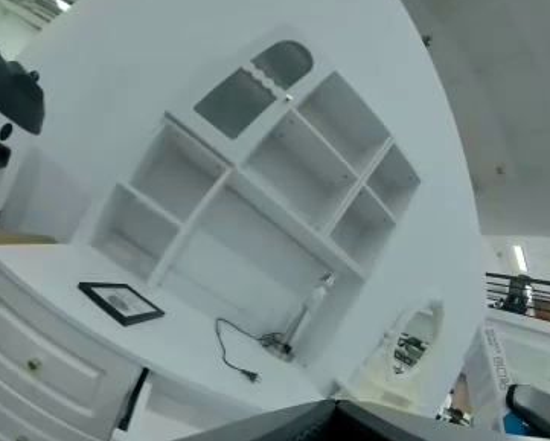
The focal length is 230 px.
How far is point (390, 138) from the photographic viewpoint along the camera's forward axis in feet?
3.280

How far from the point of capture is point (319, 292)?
79.8 centimetres

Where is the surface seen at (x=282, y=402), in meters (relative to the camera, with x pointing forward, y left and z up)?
(0.474, 0.003, -0.454)

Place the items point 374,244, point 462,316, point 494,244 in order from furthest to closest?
point 494,244 → point 462,316 → point 374,244

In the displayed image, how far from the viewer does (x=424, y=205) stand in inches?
51.35

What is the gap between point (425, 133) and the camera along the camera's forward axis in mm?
1364

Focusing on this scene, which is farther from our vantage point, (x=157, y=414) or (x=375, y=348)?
(x=375, y=348)

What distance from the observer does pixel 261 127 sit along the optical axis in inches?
32.60

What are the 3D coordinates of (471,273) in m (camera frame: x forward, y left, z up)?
(1.468, -1.648, -0.367)

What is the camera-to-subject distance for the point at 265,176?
41.81 inches

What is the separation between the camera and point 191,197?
0.965m

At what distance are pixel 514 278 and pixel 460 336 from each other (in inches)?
120.29

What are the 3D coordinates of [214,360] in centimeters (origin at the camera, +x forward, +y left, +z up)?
(52.1, 17.1, -34.2)

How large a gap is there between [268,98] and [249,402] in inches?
36.73

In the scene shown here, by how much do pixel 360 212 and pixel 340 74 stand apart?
2.120ft

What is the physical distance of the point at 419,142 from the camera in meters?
1.334

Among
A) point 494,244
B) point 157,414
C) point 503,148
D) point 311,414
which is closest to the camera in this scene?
point 311,414

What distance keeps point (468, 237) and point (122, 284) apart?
2169 mm

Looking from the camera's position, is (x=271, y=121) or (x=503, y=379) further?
(x=271, y=121)

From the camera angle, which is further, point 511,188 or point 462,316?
point 511,188

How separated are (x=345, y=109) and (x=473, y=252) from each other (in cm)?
158.1

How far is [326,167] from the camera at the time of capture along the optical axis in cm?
101.9

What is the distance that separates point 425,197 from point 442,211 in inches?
8.42
